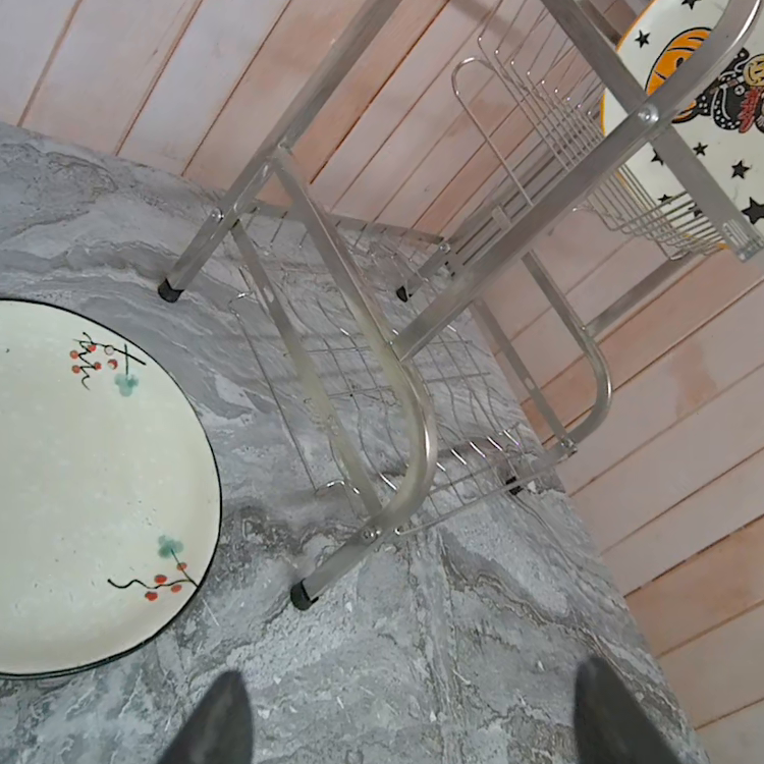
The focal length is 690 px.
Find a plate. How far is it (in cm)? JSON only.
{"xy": [7, 483], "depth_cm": 34.3}
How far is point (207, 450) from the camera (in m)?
0.425
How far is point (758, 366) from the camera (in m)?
0.733
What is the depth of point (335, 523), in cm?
49.5
